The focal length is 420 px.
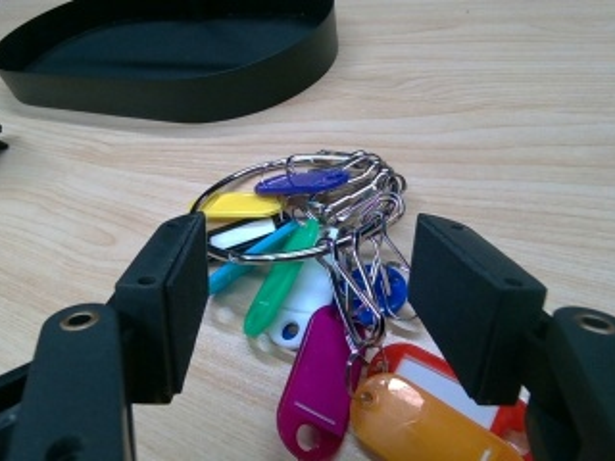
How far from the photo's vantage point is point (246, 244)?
16.9cm

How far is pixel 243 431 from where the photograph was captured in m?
0.128

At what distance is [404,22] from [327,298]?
242mm

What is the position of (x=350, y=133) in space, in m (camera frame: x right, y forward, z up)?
(0.022, 0.223, 0.051)

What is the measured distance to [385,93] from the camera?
24.3 centimetres

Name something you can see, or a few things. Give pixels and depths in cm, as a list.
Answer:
- tags (293, 242): 15.1 cm

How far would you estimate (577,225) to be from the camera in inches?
6.47

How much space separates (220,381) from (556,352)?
4.11 inches

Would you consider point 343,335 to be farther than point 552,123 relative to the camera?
No

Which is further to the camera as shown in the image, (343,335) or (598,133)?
(598,133)

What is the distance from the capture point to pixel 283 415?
0.117 meters

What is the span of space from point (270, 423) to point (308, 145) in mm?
141

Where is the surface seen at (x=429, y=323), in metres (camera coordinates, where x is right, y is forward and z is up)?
(0.027, 0.096, -0.021)

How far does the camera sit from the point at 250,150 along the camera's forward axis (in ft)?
0.740

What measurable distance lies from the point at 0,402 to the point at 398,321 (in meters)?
0.117

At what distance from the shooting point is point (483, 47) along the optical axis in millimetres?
262

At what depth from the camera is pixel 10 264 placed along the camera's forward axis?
0.193 meters
